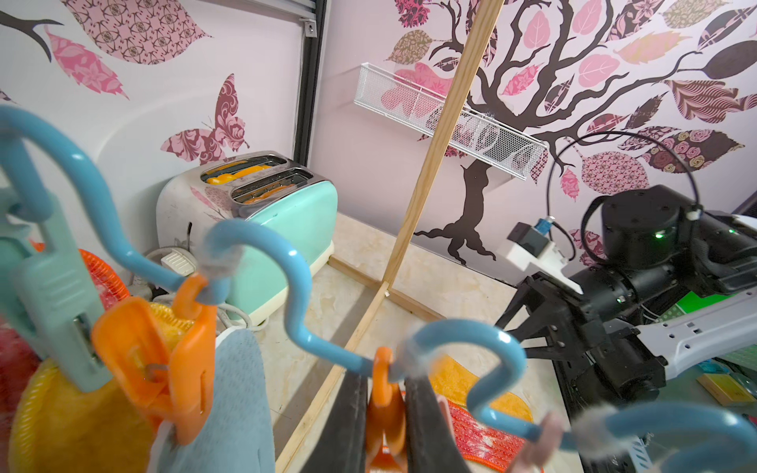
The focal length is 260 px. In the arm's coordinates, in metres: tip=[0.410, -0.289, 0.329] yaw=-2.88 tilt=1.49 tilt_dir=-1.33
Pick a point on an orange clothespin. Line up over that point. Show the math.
Orange clothespin: pixel (385, 414)
Spot straight below the gripper: (381, 376)
Error right in the image ≈ -0.001 m
Error up in the image ≈ -0.016 m
Image right, in the arm's axes = (cos(yaw), sin(yaw)) = (cos(-2.88), sin(-2.88)) = (-0.966, -0.259)
Image up, in the arm's axes = (-sin(yaw), cos(yaw)) = (0.259, -0.966)
Move = error right × image right + error up × image up = -0.001 × (-0.966, -0.259) + (-0.016) × (0.259, -0.966) = (-0.003, 0.016) m
Target = tip + move = (0.410, -0.289) + (-0.003, 0.016) = (0.407, -0.273) m
Distance to move = √((-0.003)² + 0.016²) = 0.016 m
Lined up before moving (within 0.02 m)? 0.016 < 0.02, so yes
